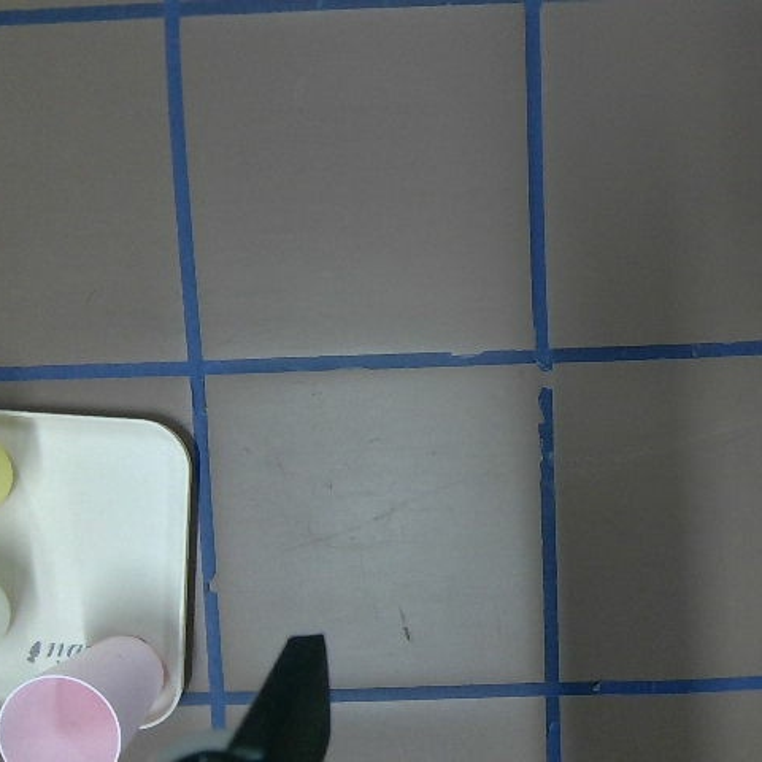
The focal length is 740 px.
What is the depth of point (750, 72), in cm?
48.9
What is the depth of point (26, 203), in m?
0.501
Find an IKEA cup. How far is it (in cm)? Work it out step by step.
Position in the image: (76, 713)
Opposite edges: (7, 699), (154, 699)
Apparent size = 154 − 7 = 147 px
Real size ≈ 8.8 cm
Distance from the camera = focal length × real size / apparent size = 740 × 8.8 / 147 = 44.3 cm
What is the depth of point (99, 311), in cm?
50.8
